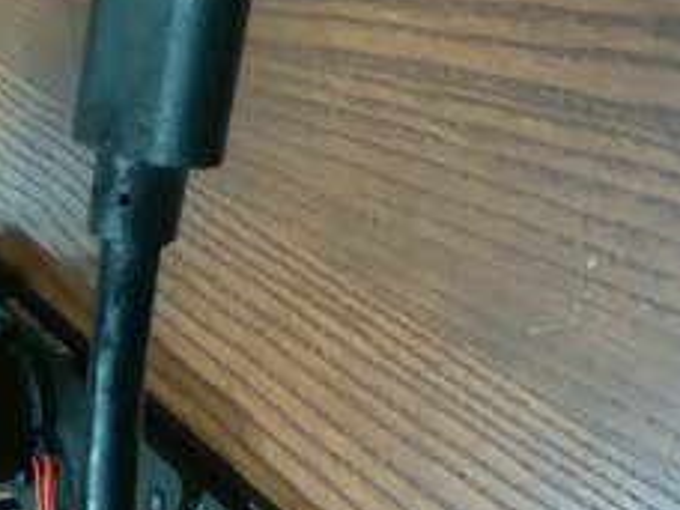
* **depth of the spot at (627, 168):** 25.7 centimeters
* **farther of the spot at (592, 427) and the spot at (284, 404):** the spot at (284, 404)
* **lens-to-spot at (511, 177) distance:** 27.5 centimeters
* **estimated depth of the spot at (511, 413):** 27.8 centimeters
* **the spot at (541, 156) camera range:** 27.0 centimeters
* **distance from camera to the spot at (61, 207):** 39.7 centimeters
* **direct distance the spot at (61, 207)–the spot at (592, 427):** 23.2 centimeters
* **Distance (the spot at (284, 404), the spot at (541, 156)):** 11.8 centimeters
